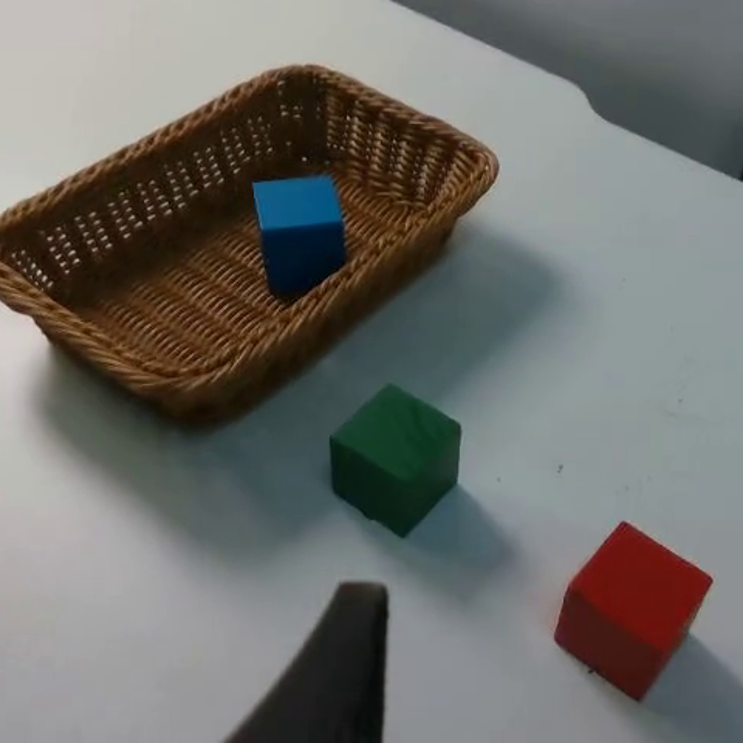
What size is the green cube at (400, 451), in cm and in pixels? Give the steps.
Actual size ~ 6.8 cm
Endpoints: (353, 504), (437, 411)
Size in pixels = sqrt((437 - 353)**2 + (504 - 411)**2) = 125 px
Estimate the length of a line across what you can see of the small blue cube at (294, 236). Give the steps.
Actual size ~ 5.0 cm
Endpoints: (261, 241), (343, 231)
Size in pixels = sqrt((343 - 261)**2 + (241 - 231)**2) = 83 px
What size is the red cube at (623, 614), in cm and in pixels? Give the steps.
Actual size ~ 6.7 cm
Endpoints: (589, 667), (667, 549)
Size in pixels = sqrt((667 - 589)**2 + (667 - 549)**2) = 141 px
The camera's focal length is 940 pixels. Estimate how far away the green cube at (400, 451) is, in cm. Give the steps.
Depth = focal length * actual size / size in pixels = 940 * 6.8 / 125 = 51.1 cm
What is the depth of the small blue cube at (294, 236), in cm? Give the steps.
Depth = focal length * actual size / size in pixels = 940 * 5.0 / 83 = 56.6 cm
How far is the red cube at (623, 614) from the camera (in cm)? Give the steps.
Depth = focal length * actual size / size in pixels = 940 * 6.7 / 141 = 44.7 cm
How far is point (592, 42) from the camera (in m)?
0.836
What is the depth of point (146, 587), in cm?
47.5
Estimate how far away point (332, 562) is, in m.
0.489
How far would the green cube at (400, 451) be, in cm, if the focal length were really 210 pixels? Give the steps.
Depth = focal length * actual size / size in pixels = 210 * 6.8 / 125 = 11.4 cm
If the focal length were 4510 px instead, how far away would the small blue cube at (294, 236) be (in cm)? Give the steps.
Depth = focal length * actual size / size in pixels = 4510 * 5.0 / 83 = 271.7 cm
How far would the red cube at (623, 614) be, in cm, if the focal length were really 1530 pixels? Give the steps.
Depth = focal length * actual size / size in pixels = 1530 * 6.7 / 141 = 72.7 cm
